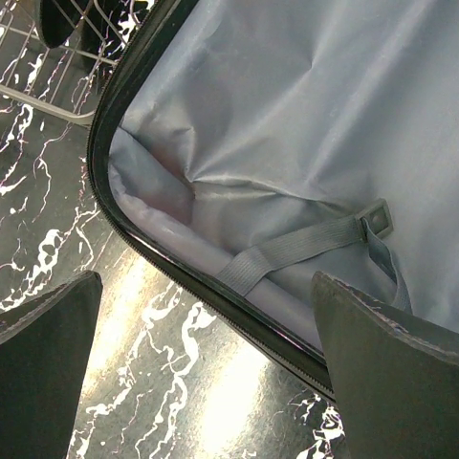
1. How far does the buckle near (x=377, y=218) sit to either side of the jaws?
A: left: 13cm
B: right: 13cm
B
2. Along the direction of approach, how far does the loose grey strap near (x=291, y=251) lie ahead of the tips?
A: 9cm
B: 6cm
A
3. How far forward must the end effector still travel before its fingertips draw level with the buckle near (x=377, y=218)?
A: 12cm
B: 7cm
A
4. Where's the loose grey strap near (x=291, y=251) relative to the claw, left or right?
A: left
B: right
B
